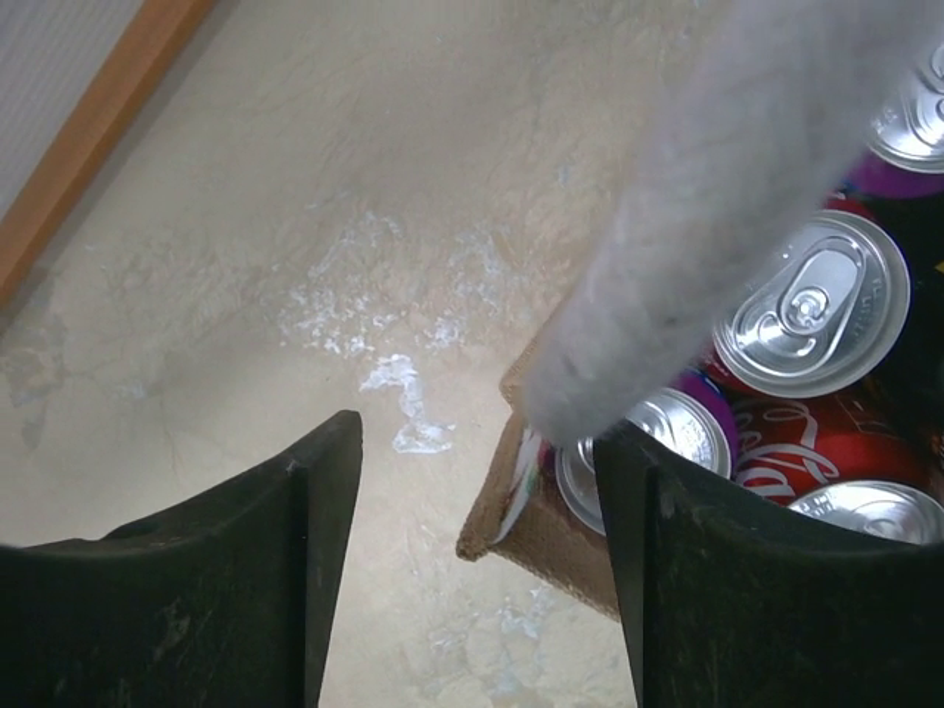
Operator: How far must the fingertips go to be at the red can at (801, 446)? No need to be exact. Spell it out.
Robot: Eleven centimetres
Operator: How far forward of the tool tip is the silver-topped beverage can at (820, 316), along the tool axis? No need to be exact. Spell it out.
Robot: Three centimetres
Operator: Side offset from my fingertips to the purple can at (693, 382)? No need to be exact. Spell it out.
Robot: Seven centimetres to the right
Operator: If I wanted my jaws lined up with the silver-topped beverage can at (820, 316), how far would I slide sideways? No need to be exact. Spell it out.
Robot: Ten centimetres to the right
